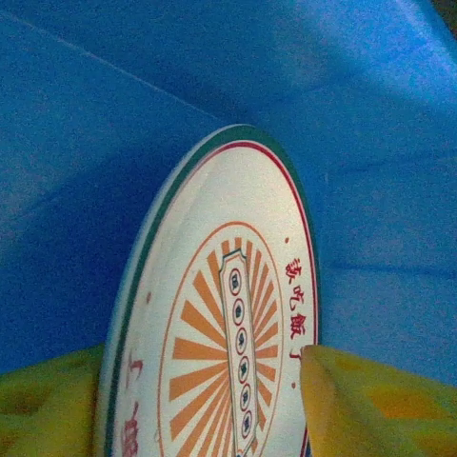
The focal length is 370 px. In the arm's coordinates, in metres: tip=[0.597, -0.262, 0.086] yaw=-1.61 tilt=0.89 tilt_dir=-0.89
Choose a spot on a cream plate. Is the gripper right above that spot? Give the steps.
Cream plate: pixel (215, 318)
Spot straight below the gripper: (174, 352)
Offset right in the picture ≈ 0.021 m
Offset up in the picture ≈ 0.006 m
Picture right, in the arm's axes = (cos(yaw), sin(yaw)) = (cos(-1.61), sin(-1.61)) = (-0.039, -0.999)
Picture up, in the arm's axes = (-sin(yaw), cos(yaw)) = (0.999, -0.039)
Move = offset right × picture right + offset up × picture up = 0.021 × (-0.039, -0.999) + 0.006 × (0.999, -0.039) = (0.005, -0.021) m
Goal = tip + move = (0.597, -0.262) + (0.005, -0.021) = (0.602, -0.283) m
Distance to move = √(0.005² + (-0.021)²) = 0.022 m
Lined up (within 0.02 m)? 0.022 ≥ 0.02, so no
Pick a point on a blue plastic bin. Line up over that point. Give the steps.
Blue plastic bin: pixel (49, 113)
Spot straight below the gripper: (174, 352)
Offset right in the picture ≈ -0.022 m
Offset up in the picture ≈ 0.075 m
Picture right, in the arm's axes = (cos(yaw), sin(yaw)) = (cos(-1.61), sin(-1.61)) = (-0.039, -0.999)
Picture up, in the arm's axes = (-sin(yaw), cos(yaw)) = (0.999, -0.039)
Move = offset right × picture right + offset up × picture up = -0.022 × (-0.039, -0.999) + 0.075 × (0.999, -0.039) = (0.076, 0.019) m
Goal = tip + move = (0.597, -0.262) + (0.076, 0.019) = (0.673, -0.243) m
Distance to move = √(0.076² + 0.019²) = 0.078 m
Lined up already (within 0.02 m)? 0.078 ≥ 0.02, so no
